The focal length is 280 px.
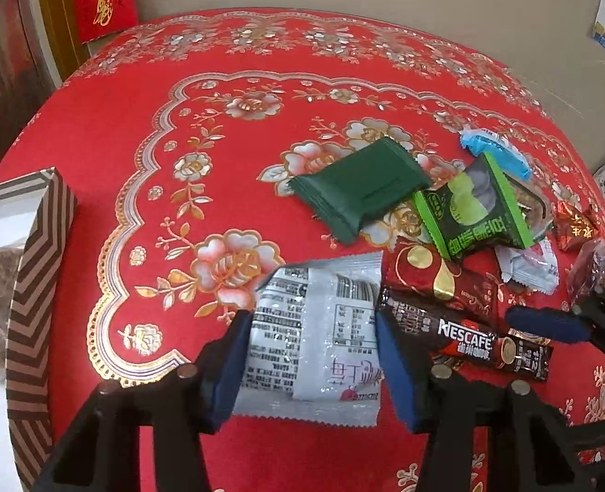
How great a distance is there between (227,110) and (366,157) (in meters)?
0.12

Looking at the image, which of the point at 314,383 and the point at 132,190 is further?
the point at 132,190

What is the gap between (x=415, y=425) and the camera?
2.52 inches

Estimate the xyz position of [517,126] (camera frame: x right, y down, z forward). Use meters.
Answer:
(0.293, -0.164, 0.277)

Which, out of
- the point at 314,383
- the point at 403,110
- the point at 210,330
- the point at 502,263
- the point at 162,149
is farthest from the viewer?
the point at 403,110

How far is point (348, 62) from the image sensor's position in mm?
281

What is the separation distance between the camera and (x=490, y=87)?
330 millimetres

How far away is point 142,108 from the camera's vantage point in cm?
20.8

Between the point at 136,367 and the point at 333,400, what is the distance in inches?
3.78

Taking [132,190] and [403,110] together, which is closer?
[132,190]

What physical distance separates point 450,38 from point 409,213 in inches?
22.20

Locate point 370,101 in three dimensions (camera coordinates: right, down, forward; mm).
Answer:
(64, -138, 238)

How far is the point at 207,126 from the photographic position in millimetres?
198

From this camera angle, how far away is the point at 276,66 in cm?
25.6

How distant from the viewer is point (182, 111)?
20.6 centimetres

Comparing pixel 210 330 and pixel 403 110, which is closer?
pixel 210 330

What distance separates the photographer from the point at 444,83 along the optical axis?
0.970 feet

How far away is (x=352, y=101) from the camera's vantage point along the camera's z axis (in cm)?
23.5

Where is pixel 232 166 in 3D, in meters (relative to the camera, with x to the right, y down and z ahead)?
(-0.047, -0.052, 0.179)

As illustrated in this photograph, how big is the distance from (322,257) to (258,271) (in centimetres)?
3.6

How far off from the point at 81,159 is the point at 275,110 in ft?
0.56

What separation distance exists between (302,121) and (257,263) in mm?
128

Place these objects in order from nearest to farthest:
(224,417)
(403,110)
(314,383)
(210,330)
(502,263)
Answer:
1. (224,417)
2. (314,383)
3. (210,330)
4. (502,263)
5. (403,110)
